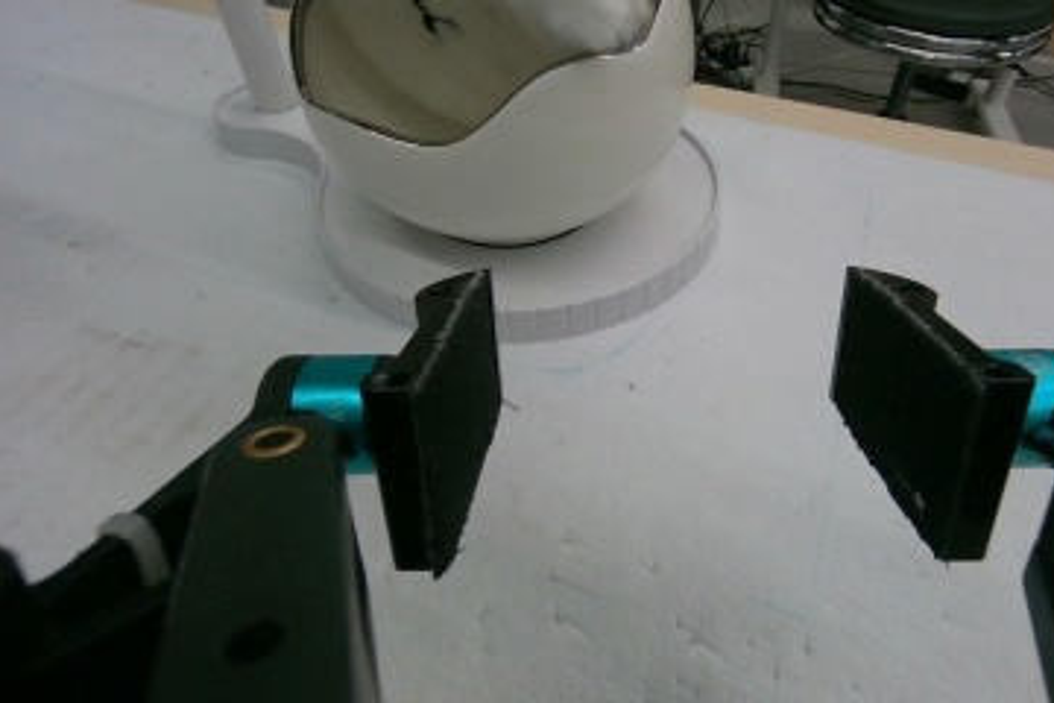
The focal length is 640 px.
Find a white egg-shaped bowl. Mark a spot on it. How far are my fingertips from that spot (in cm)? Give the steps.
Where the fingertips would meet: at (667, 388), depth ≈ 11.2 cm
White egg-shaped bowl: at (499, 147), depth ≈ 18.0 cm
Forward = object depth - fingertip depth = 18.0 - 11.2 = 6.8 cm
Right of the fingertips ≈ -4.2 cm
Down from the fingertips ≈ -6.4 cm
Total distance = sqrt(forward^2 + right^2 + down^2) = sqrt(6.8^2 + (-4.2)^2 + (-6.4)^2) = 10.2 cm
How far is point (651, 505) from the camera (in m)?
0.18
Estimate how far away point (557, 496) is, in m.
0.18
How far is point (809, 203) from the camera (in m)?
0.29
